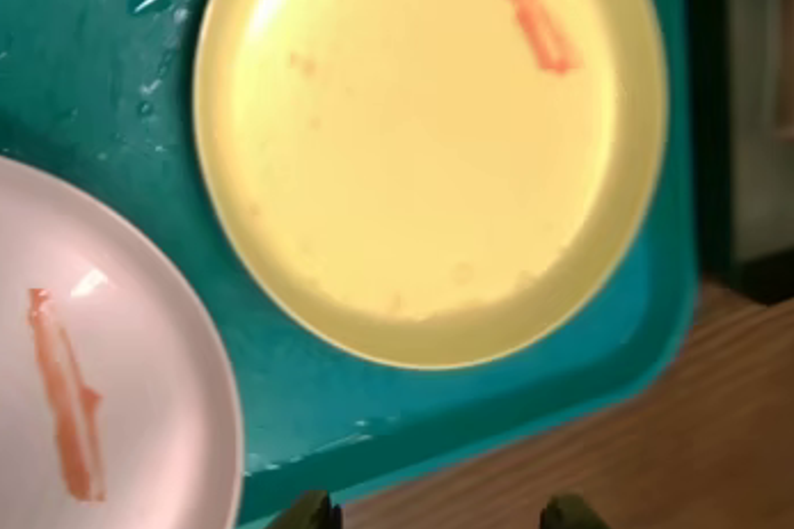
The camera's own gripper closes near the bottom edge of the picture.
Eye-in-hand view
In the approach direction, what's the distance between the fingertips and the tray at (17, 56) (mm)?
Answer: 149 mm
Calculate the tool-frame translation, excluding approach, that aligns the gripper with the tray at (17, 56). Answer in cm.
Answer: 12.3 cm left, 3.2 cm up
